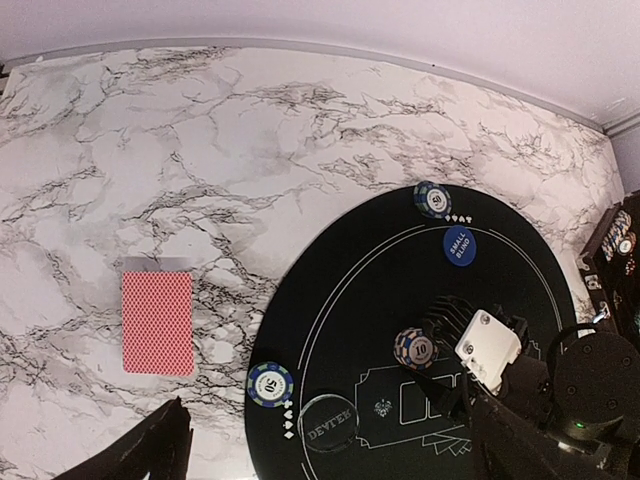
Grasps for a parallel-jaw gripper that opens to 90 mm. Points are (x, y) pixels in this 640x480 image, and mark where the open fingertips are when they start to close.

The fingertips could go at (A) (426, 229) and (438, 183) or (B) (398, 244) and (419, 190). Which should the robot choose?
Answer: A

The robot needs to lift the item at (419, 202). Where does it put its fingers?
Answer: [[412, 174], [441, 228]]

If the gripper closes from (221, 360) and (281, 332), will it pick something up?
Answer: No

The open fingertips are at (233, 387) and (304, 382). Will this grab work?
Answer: Yes

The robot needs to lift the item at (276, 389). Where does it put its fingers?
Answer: [[238, 395], [298, 367]]

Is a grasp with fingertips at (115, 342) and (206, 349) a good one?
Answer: Yes

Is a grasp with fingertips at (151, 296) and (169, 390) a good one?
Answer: No

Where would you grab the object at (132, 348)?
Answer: [[116, 320], [205, 324]]

